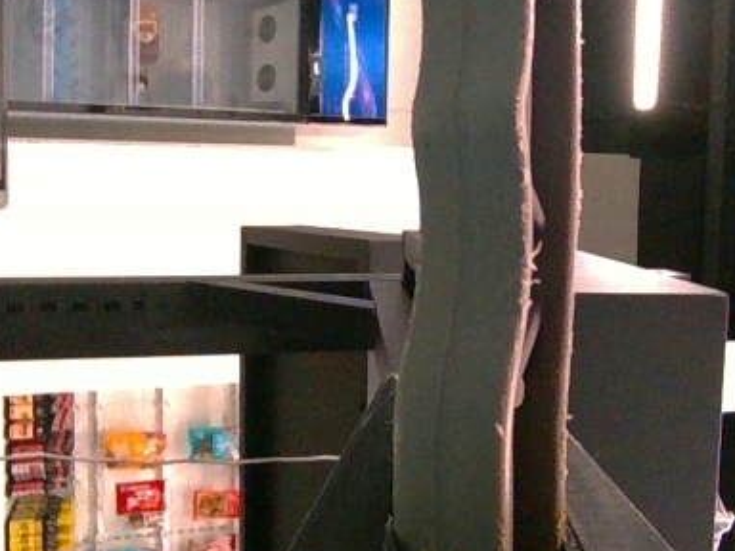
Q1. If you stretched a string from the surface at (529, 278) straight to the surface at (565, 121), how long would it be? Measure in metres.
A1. 0.016

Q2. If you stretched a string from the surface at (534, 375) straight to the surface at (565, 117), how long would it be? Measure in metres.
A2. 0.024

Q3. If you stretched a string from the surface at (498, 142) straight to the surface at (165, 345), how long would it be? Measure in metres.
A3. 0.632

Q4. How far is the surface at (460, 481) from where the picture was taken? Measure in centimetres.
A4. 6.7

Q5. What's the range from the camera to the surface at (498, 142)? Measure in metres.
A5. 0.066

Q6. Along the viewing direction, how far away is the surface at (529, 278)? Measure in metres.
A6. 0.066

